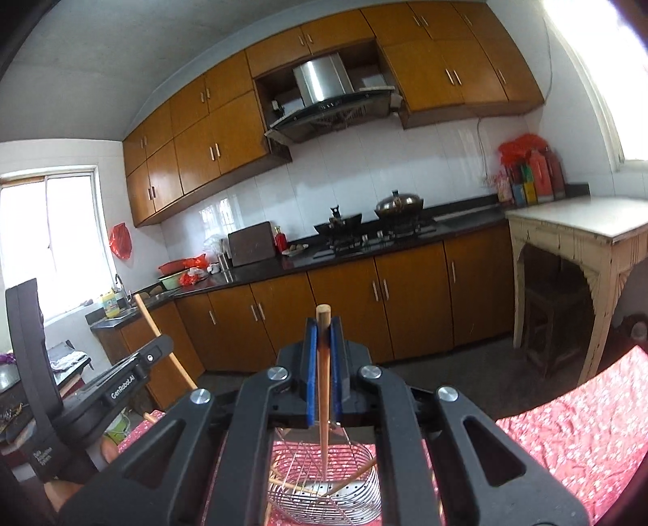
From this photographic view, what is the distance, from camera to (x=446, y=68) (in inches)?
41.91

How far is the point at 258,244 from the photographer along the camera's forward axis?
1.97m

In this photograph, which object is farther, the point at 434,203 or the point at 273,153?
the point at 434,203

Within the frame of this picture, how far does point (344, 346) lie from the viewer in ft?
0.32

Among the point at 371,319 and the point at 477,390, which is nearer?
the point at 477,390

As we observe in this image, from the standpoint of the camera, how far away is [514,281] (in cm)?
111.6

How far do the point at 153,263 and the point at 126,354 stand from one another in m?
1.19

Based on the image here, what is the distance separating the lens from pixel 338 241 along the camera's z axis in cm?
155.9

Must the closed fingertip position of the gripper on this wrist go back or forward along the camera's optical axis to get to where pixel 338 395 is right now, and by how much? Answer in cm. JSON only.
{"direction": "back", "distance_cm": 5.6}

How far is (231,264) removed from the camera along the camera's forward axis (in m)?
2.08

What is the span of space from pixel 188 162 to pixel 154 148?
0.52m

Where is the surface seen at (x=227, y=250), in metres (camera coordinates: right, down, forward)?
(-0.834, -0.117, 2.077)

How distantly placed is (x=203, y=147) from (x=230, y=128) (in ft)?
0.89

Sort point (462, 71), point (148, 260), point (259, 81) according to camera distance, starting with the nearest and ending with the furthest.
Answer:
point (462, 71), point (259, 81), point (148, 260)

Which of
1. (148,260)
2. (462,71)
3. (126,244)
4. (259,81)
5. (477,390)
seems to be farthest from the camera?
(148,260)

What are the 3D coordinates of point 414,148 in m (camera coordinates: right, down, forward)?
(0.671, -0.844, 1.589)

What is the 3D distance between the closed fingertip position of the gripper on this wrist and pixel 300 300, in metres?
1.32

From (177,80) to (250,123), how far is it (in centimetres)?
108.7

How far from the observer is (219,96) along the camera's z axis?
4.696ft

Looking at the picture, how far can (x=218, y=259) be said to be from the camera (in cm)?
206.8

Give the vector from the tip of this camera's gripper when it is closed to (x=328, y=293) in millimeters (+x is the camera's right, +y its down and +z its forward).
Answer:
(31, 130, 1250)

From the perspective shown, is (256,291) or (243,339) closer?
(256,291)

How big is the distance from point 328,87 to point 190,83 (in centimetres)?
119.9

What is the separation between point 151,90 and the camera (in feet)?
4.97

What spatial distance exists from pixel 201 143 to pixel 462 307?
2079 mm

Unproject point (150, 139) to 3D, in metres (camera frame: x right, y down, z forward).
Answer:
(-1.573, -1.137, 1.654)

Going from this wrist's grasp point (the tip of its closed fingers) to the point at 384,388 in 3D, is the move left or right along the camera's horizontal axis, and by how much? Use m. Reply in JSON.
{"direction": "right", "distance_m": 0.018}
